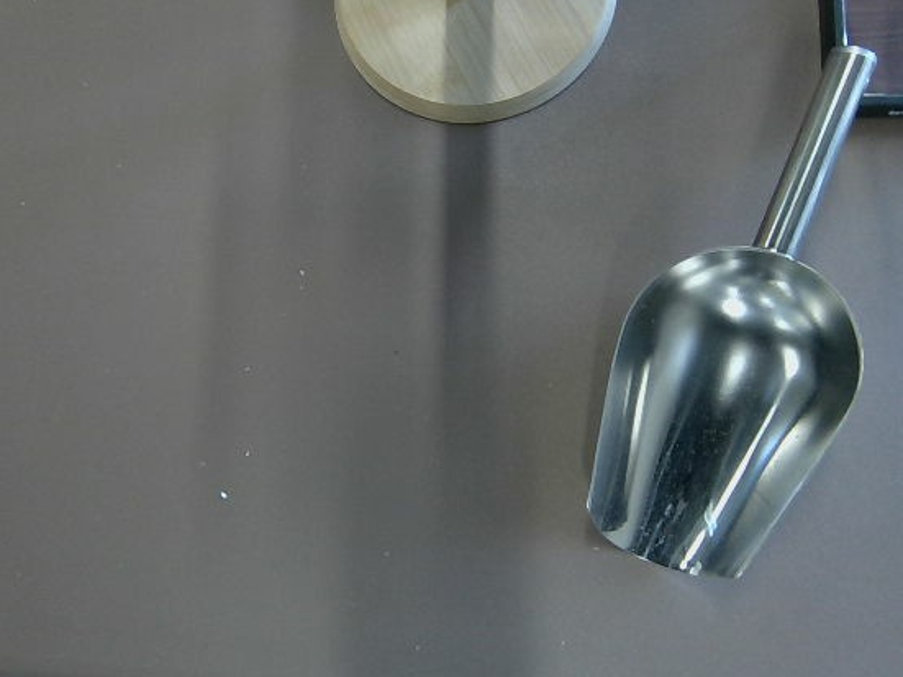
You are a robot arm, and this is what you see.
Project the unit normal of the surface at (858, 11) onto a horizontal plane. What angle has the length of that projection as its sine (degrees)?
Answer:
3
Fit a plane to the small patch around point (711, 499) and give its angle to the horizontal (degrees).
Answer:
15
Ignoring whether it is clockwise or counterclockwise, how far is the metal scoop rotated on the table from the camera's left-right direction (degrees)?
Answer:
64
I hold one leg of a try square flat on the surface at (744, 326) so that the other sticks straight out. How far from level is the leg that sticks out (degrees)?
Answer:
66
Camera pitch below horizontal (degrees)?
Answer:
82
